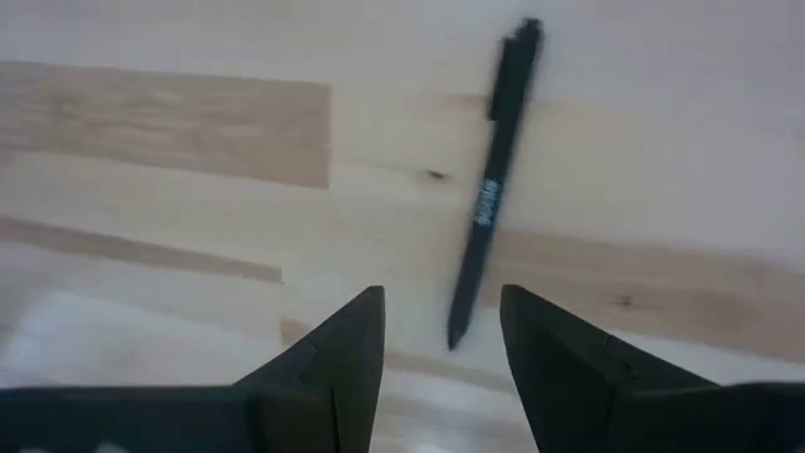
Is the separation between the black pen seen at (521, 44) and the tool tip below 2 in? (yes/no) no
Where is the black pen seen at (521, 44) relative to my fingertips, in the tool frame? 1.2 in right, then 2.6 in up, then 2.6 in forward
